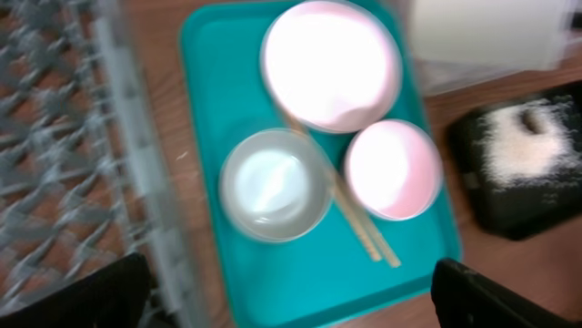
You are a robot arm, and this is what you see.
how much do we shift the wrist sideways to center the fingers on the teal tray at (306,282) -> 1.8 centimetres right, approximately.
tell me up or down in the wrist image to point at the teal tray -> Direction: down.
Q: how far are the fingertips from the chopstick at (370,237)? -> About 30.6 centimetres straight-line.
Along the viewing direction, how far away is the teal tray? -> Roughly 35.3 centimetres.
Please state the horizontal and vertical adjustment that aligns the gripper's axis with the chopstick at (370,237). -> The gripper should go 10.2 centimetres right and 17.7 centimetres down.
